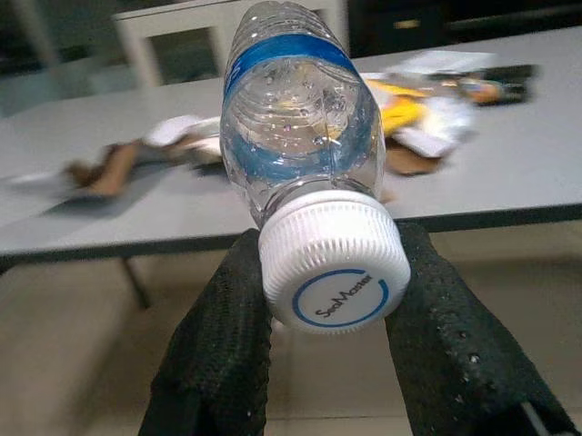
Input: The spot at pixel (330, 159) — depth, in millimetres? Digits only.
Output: 93
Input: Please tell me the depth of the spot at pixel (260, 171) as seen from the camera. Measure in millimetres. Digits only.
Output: 100
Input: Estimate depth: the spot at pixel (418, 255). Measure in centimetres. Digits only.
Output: 7.5
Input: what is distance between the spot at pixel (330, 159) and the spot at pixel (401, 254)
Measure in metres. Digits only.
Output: 0.034
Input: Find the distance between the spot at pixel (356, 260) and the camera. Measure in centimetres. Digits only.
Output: 6.5
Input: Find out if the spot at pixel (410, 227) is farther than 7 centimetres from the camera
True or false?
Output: True
